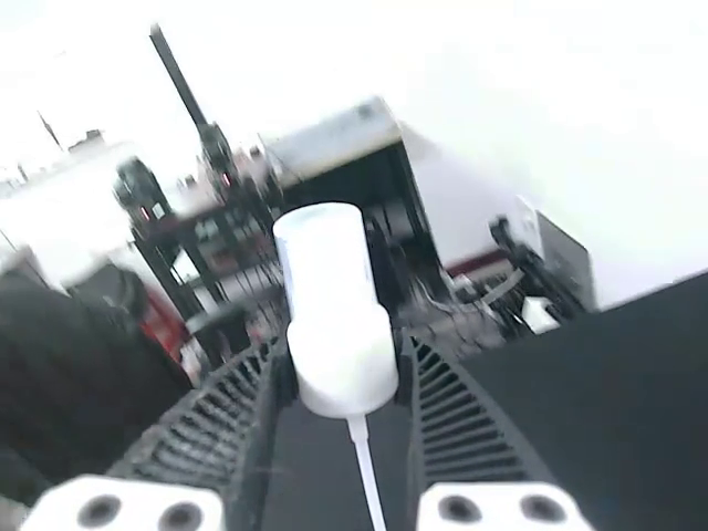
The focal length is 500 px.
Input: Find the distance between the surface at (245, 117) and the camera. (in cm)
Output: It's about 183.3 cm away.
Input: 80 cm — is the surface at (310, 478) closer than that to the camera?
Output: yes
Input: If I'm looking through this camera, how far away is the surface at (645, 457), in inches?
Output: 15.7 in from the camera.
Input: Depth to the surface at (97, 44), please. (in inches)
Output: 68.5 in, roughly.
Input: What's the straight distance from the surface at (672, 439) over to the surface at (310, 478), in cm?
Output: Around 32.8 cm, point to point.
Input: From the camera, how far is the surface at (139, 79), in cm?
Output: Close to 179.6 cm.
